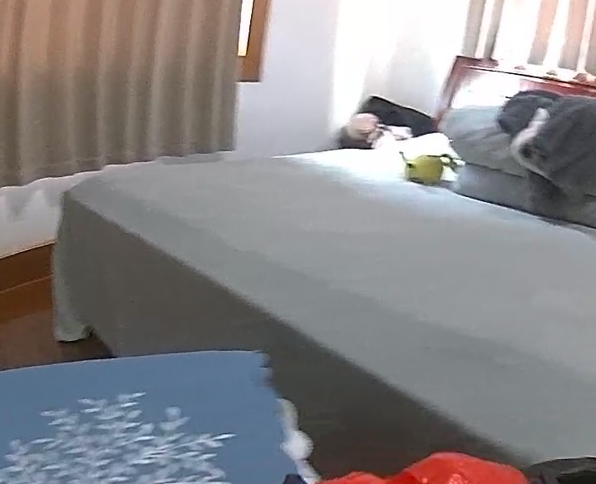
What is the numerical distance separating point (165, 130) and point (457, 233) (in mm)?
1558

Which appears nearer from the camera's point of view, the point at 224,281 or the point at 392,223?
the point at 224,281

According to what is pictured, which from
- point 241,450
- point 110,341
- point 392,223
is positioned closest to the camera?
point 241,450

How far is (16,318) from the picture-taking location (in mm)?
1792

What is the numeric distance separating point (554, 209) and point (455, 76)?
5.364ft

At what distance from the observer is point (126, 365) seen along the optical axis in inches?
17.90

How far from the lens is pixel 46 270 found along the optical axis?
2056mm

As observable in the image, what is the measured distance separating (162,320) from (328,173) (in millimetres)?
876

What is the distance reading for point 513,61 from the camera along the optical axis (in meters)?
2.462

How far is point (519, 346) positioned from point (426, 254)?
377 millimetres

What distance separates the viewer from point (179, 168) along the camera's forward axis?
1.729 meters

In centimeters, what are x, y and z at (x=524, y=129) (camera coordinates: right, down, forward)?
(64.5, -36.1, 139.4)

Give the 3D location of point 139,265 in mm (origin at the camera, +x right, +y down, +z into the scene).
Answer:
(-363, 38, 1131)

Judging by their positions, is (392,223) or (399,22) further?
(399,22)

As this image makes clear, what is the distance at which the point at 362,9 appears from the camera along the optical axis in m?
2.904

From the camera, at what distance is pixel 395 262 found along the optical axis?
884 mm

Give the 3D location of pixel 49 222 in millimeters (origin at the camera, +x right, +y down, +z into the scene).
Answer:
(-1086, -141, 2045)

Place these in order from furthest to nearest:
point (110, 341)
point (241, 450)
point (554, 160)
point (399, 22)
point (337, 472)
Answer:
point (399, 22) → point (110, 341) → point (554, 160) → point (337, 472) → point (241, 450)

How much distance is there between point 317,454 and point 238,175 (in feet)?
3.621

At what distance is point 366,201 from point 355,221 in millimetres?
231

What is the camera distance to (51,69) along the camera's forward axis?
1817 mm

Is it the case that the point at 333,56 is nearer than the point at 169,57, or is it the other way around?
the point at 169,57

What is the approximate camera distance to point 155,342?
1.111 meters
